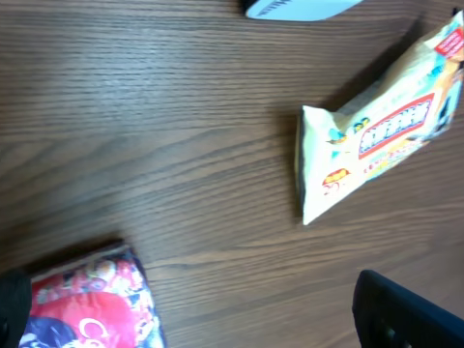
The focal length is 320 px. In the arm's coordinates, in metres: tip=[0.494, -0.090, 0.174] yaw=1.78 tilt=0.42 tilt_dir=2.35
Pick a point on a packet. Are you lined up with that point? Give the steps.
Packet: at (355, 144)
Where the gripper would land: (109, 167)
Gap right in the picture ≈ 0.218 m
Gap up in the picture ≈ 0.018 m
Picture right, in the arm's axes = (cos(yaw), sin(yaw)) = (cos(1.78), sin(1.78)) = (-0.208, 0.978)
Picture up, in the arm's axes = (-sin(yaw), cos(yaw)) = (-0.978, -0.208)
Move = gap right × picture right + gap up × picture up = 0.218 × (-0.208, 0.978) + 0.018 × (-0.978, -0.208) = (-0.063, 0.209) m
Goal = tip + move = (0.494, -0.090) + (-0.063, 0.209) = (0.431, 0.119) m
Distance to move = √((-0.063)² + 0.209²) = 0.218 m
Lined up (within 0.02 m)? 0.218 ≥ 0.02, so no
